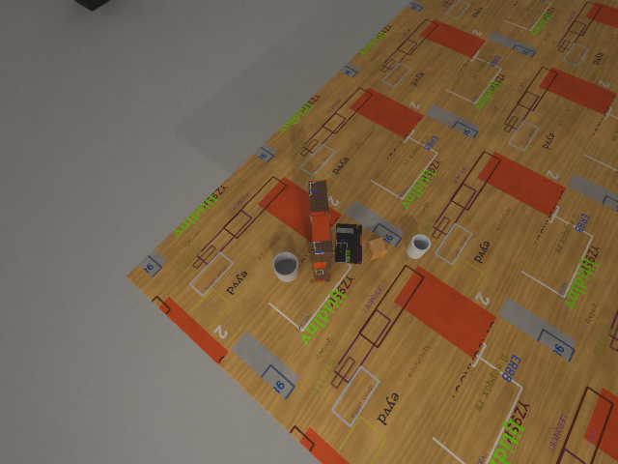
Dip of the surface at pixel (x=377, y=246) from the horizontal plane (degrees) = 1
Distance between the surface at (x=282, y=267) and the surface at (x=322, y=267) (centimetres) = 12.4
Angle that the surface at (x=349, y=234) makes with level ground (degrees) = 0
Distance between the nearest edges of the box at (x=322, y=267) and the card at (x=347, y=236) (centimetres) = 1.3
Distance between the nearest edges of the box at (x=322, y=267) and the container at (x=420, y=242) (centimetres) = 15.7
